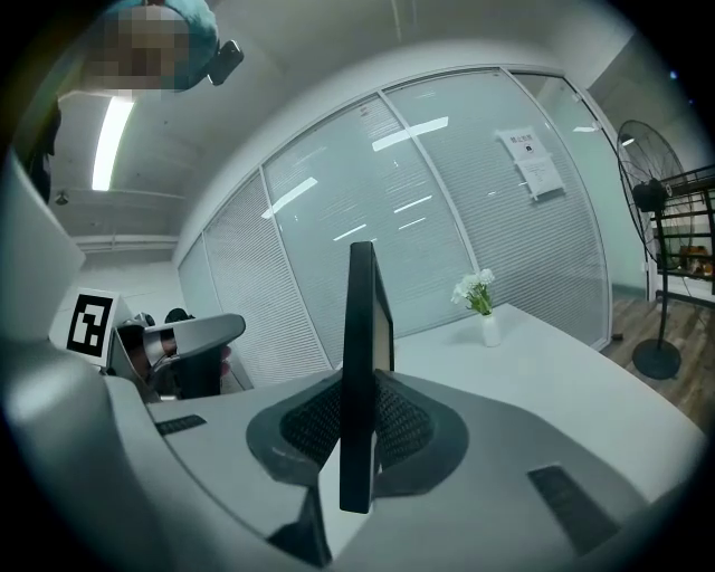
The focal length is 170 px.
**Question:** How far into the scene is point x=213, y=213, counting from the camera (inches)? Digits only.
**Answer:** 52.6

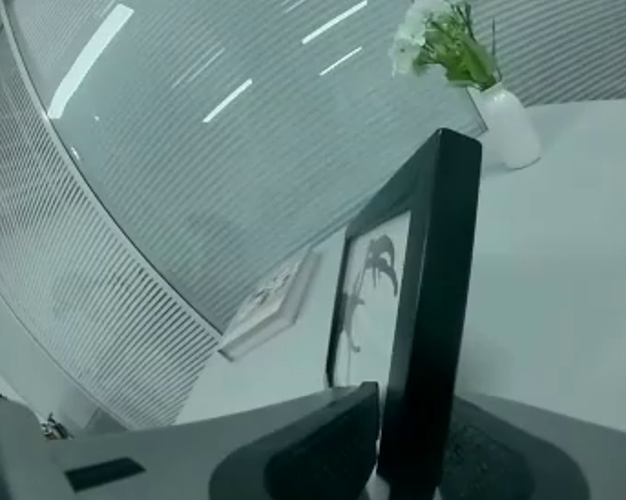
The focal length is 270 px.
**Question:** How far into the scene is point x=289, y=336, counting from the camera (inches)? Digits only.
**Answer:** 16.5

